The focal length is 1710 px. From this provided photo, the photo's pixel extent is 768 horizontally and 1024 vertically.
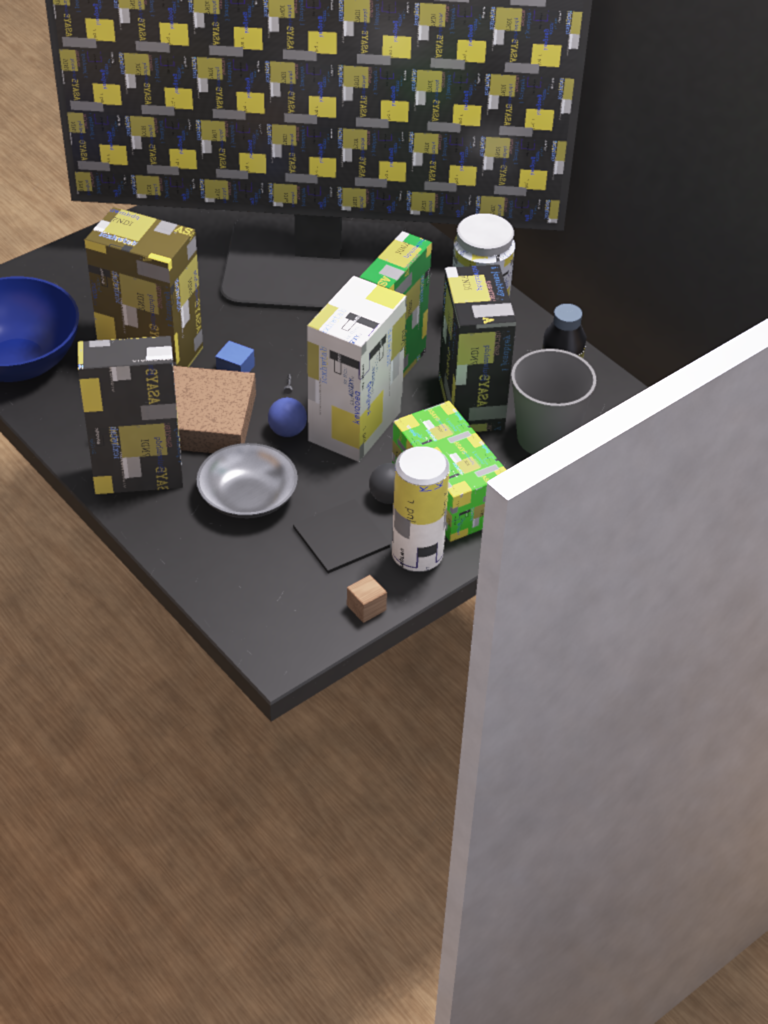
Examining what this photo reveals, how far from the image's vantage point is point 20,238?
3.112m

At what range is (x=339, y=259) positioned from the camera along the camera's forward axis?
6.824 feet

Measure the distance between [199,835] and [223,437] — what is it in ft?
2.146

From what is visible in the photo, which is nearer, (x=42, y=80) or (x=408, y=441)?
(x=408, y=441)

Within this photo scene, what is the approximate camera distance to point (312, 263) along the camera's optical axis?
207.3 centimetres

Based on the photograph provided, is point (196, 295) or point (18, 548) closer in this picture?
point (196, 295)

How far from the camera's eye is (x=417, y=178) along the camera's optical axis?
1976 mm

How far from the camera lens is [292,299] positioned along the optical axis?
202.5cm

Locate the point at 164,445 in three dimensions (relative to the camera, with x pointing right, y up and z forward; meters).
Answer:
(-0.228, 0.069, 1.771)

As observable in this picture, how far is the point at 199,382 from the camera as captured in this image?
6.190 feet

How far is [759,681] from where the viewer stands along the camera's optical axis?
5.248 feet

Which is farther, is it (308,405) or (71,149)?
(71,149)

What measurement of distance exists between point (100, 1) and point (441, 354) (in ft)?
1.740

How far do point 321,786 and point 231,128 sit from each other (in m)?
0.888

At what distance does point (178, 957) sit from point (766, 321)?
125.5cm

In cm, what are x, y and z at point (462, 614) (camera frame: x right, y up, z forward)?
(11.6, -15.1, 252.0)

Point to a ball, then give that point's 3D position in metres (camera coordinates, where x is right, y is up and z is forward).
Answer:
(287,417), at (-0.104, 0.102, 1.847)

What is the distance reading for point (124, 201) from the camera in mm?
2028

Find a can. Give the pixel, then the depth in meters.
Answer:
(420, 508), 1.673 meters
